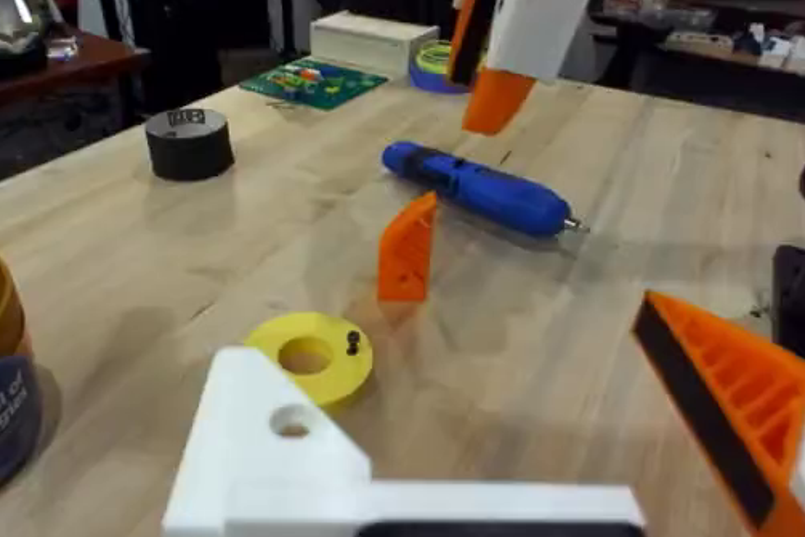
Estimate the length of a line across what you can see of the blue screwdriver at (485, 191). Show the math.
Actual size ≈ 4.3 cm
Opposite edges: (477, 214), (493, 171)
Size in the image = √((493 − 477)² + (214 − 171)²) = 46 px
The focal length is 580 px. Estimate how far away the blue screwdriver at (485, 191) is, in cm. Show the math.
Distance = focal length × actual size / size in the image = 580 × 4.3 / 46 = 54.2 cm
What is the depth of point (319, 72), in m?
0.91
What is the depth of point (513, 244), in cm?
53.3
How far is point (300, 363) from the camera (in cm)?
39.8
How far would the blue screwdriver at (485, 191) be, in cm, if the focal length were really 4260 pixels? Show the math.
Distance = focal length × actual size / size in the image = 4260 × 4.3 / 46 = 398.2 cm
